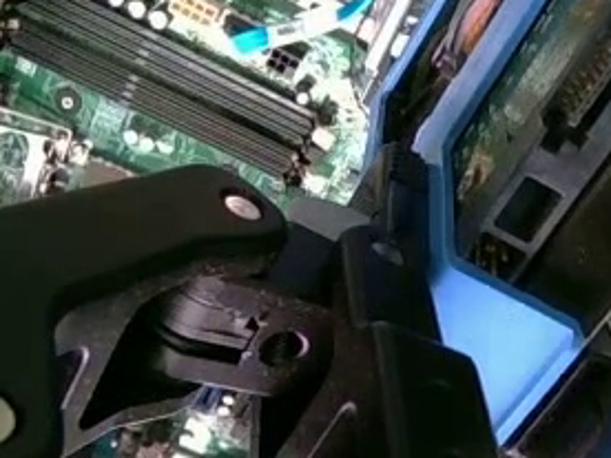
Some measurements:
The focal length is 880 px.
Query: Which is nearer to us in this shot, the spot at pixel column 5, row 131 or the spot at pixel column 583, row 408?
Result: spot at pixel column 583, row 408
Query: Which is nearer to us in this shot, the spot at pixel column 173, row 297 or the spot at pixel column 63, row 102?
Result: spot at pixel column 173, row 297
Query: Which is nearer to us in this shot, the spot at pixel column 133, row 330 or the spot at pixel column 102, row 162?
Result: spot at pixel column 133, row 330
